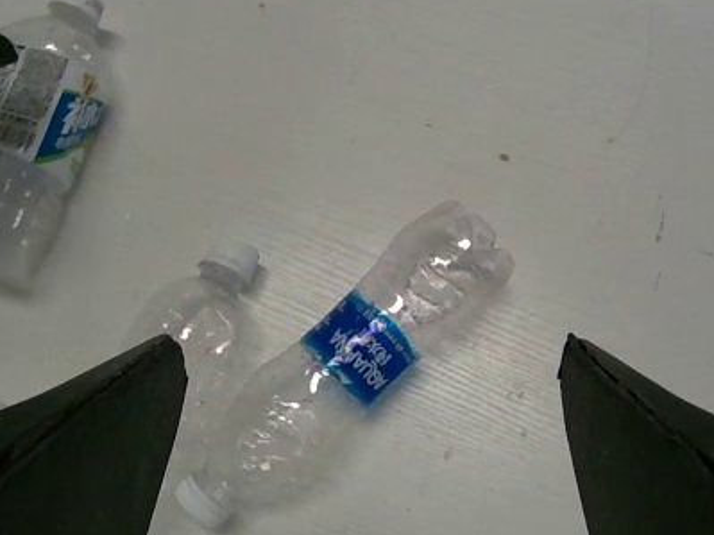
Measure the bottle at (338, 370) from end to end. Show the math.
True size ≈ 23.3 cm
Edge pixels: (197, 520), (482, 220)
Size in pixels = √((482 − 197)² + (520 − 220)²) = 414 px
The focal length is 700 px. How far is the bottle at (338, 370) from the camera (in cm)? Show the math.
Distance from the camera = focal length × true size / size in pixels = 700 × 23.3 / 414 = 39.4 cm
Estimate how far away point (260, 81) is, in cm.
48.8
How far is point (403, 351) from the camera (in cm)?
38.0
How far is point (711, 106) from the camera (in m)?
0.479
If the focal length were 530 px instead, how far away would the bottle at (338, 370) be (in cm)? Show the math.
Distance from the camera = focal length × true size / size in pixels = 530 × 23.3 / 414 = 29.8 cm
